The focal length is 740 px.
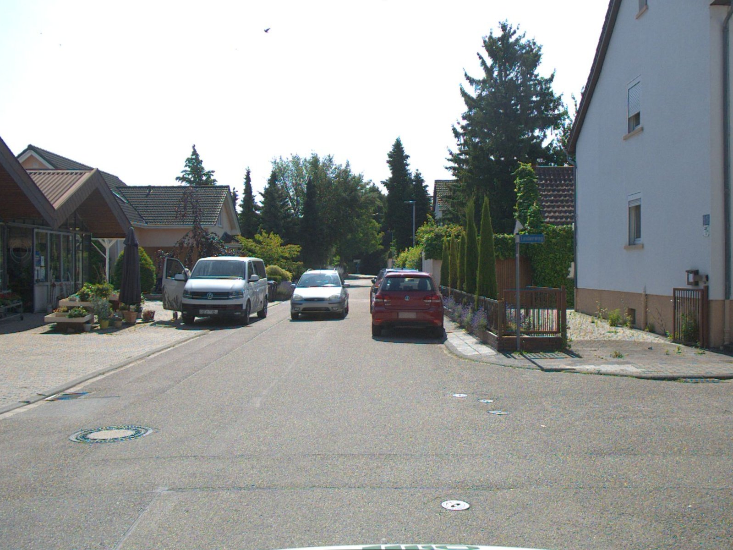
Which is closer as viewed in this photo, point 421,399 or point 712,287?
point 421,399

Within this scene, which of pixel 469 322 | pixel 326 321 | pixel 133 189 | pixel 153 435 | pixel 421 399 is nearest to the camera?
pixel 153 435

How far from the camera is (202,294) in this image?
21.3 meters

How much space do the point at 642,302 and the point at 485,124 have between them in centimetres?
3875

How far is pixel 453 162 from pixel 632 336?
1594 inches

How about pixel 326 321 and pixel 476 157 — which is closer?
pixel 326 321

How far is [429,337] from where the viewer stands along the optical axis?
57.8 feet

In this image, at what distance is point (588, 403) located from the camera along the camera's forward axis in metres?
8.72

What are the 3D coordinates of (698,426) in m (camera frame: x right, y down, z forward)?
(3.33, 1.44, 7.37)

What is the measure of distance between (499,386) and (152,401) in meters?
4.51

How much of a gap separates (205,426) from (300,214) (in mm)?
56092

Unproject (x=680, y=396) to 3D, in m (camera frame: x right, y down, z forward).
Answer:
(3.89, 1.44, 9.10)

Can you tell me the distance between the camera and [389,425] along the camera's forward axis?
7.55 metres

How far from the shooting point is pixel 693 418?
780cm

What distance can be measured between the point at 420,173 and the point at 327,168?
8.80 m

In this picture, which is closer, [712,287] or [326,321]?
[712,287]

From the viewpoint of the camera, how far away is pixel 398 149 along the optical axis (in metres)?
69.1

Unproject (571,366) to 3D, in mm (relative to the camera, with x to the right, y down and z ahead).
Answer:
(3356, 1427, 12059)

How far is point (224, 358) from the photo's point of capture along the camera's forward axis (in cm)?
1375

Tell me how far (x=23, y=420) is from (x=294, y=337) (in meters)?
9.11

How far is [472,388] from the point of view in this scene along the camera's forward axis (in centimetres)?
979

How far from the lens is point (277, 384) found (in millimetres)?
10267

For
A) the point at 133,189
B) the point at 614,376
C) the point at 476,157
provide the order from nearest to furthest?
the point at 614,376
the point at 133,189
the point at 476,157
